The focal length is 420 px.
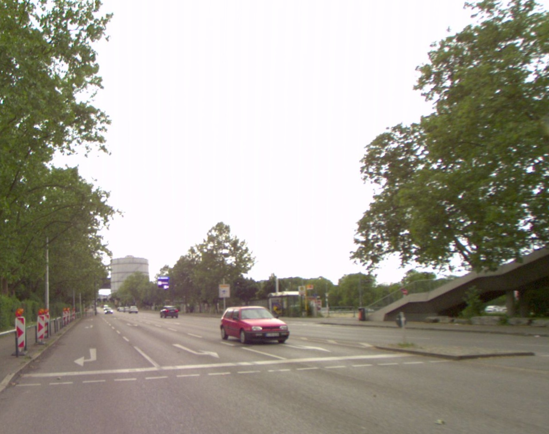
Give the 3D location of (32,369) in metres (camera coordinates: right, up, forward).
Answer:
(-6.68, -4.12, 10.13)

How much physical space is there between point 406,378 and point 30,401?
7759mm

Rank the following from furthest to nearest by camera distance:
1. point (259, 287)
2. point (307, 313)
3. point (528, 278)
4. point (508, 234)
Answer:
point (259, 287)
point (307, 313)
point (528, 278)
point (508, 234)

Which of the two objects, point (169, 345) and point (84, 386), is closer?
point (84, 386)

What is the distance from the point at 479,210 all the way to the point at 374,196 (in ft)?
41.1

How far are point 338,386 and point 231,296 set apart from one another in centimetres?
5787

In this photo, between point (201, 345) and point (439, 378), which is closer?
point (439, 378)

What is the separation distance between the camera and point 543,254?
2869 cm

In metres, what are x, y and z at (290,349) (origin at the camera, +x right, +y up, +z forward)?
(0.50, -4.58, 15.01)

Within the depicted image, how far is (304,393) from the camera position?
7866 millimetres

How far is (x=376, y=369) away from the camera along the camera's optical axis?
10.9 m

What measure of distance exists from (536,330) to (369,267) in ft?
59.7

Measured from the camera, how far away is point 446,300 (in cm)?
3234

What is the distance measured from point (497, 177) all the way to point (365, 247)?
19.6 meters

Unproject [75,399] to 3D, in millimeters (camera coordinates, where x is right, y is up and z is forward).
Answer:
(-3618, -3307, 6819)

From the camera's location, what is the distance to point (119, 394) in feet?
23.8

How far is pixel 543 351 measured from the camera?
15315mm

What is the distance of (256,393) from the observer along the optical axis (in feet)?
25.7

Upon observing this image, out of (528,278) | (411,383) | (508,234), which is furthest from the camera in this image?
(528,278)

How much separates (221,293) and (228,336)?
41846 mm

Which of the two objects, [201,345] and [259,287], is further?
[259,287]

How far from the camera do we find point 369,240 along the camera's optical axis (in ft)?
134

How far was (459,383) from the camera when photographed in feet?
30.1
